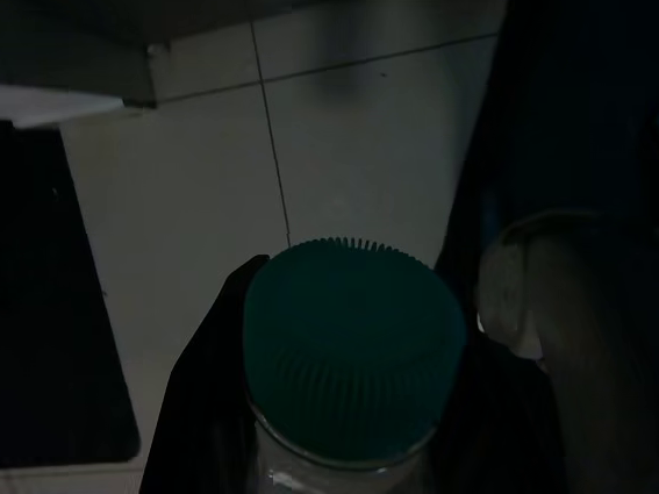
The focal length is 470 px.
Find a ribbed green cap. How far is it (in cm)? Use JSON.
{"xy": [355, 328], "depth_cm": 6.7}
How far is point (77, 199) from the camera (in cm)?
70.9
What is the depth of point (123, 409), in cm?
79.2
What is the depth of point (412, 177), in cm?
63.4
